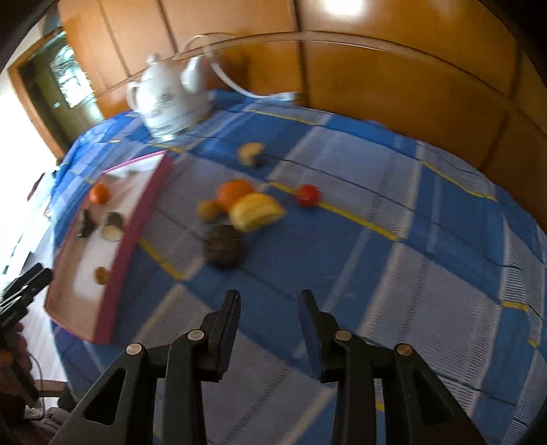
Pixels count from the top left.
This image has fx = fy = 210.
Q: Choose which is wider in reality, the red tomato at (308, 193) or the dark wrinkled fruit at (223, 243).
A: dark wrinkled fruit
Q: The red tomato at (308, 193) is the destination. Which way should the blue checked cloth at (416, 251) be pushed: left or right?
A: left
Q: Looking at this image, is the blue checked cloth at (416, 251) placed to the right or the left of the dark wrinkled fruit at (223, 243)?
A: right
